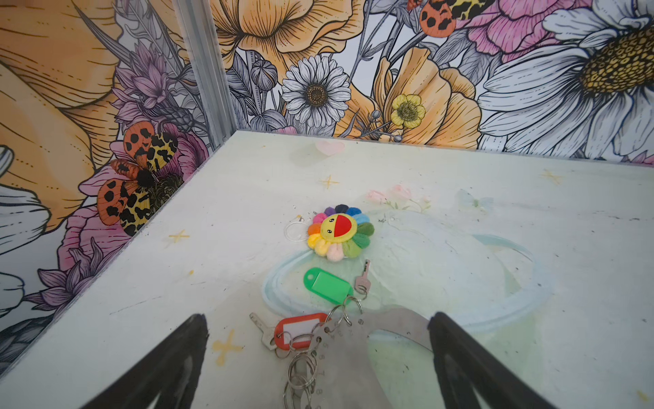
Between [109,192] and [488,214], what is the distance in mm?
467

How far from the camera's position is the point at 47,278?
0.756 ft

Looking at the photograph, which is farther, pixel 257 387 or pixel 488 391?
pixel 257 387

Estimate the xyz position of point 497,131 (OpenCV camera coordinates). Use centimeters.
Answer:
(31.6, -10.8, 40.3)

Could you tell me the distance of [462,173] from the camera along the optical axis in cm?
34.3

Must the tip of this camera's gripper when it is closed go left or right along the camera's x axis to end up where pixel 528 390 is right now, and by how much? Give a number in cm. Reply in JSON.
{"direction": "right", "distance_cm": 5.5}

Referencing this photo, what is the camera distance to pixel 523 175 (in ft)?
1.117

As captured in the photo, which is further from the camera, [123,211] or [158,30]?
[158,30]

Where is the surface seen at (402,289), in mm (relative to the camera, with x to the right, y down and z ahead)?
(78, 80, 214)

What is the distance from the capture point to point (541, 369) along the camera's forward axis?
0.553ft

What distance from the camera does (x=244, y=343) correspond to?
18.2 cm

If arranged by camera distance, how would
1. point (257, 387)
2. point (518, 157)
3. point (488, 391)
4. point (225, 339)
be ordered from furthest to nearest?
point (518, 157), point (225, 339), point (257, 387), point (488, 391)

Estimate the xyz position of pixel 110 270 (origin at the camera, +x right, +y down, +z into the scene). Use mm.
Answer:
(-207, 69, 228)

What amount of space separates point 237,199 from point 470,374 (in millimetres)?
285

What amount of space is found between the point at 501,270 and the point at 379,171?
0.184m

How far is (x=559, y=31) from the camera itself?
12.32 inches

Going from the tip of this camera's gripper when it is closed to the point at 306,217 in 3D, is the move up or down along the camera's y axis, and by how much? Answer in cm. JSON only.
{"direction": "up", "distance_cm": 2.8}

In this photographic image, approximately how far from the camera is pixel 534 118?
381 mm

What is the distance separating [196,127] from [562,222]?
55.5 cm

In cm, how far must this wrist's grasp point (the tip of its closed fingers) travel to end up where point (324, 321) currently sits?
10.9

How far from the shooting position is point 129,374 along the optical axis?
0.218 feet

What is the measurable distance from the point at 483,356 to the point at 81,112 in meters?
0.374

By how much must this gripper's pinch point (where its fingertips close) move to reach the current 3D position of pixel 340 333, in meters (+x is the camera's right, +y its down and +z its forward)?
(0.019, 0.053, 0.093)

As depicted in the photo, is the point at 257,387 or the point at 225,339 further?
the point at 225,339

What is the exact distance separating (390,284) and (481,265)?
100mm

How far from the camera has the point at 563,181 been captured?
12.97 inches

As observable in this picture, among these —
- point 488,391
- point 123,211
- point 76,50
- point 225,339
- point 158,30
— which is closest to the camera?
point 488,391
